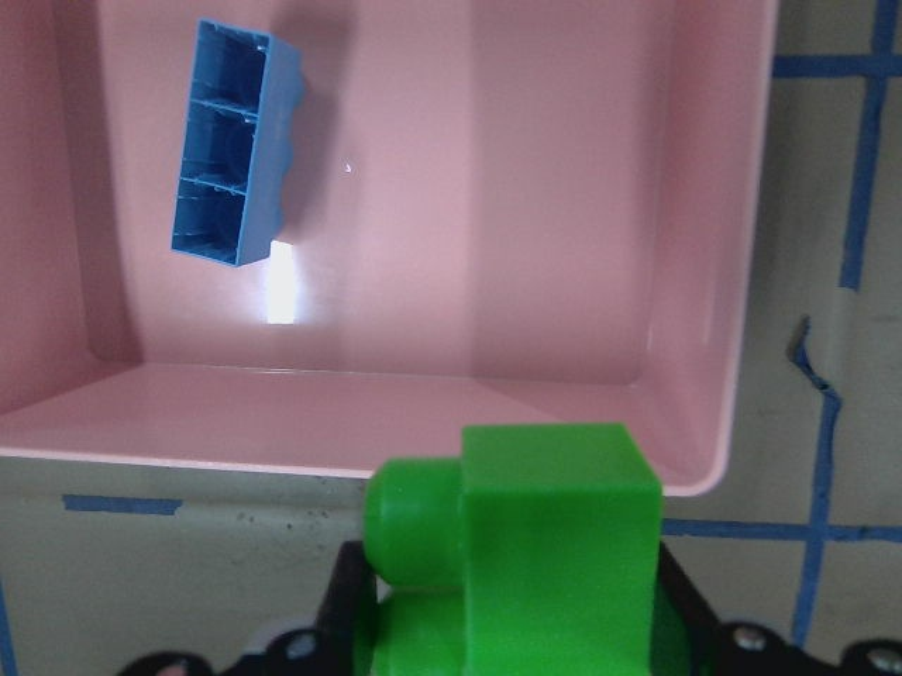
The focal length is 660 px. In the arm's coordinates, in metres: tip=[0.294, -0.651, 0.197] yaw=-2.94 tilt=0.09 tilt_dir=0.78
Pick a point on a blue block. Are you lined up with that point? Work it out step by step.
Blue block: at (245, 80)
Going straight down, the gripper lands at: (502, 573)
Offset right in the image ≈ -0.113 m
Offset up in the image ≈ 0.152 m
Image right, in the arm's axes = (cos(yaw), sin(yaw)) = (cos(-2.94), sin(-2.94)) = (-0.980, -0.200)
Image up, in the arm's axes = (-sin(yaw), cos(yaw)) = (0.200, -0.980)
Move = offset right × image right + offset up × image up = -0.113 × (-0.980, -0.200) + 0.152 × (0.200, -0.980) = (0.141, -0.126) m
Target = tip + move = (0.294, -0.651) + (0.141, -0.126) = (0.435, -0.777) m
Length of the move = √(0.141² + (-0.126)²) = 0.189 m
Lined up (within 0.02 m)? 0.189 ≥ 0.02, so no
